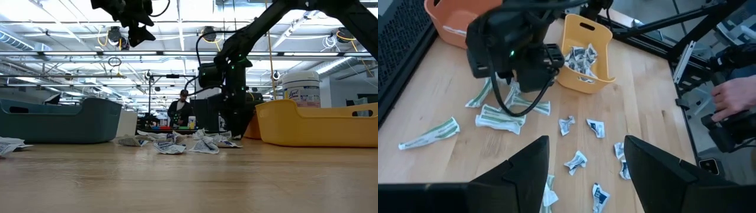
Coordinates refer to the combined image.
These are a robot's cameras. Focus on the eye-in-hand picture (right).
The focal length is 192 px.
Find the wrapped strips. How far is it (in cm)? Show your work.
Position in the image: (501, 115)
Edge pixels: (480, 114), (522, 126)
Size in the image = √((522 − 480)² + (126 − 114)²) = 44 px
Real size ≈ 8.2 cm
Distance = focal length × real size ÷ size in the image = 192 × 8.2 ÷ 44 = 35.8 cm
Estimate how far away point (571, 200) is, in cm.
36.3
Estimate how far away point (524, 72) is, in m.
0.309
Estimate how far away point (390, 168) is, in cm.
28.6
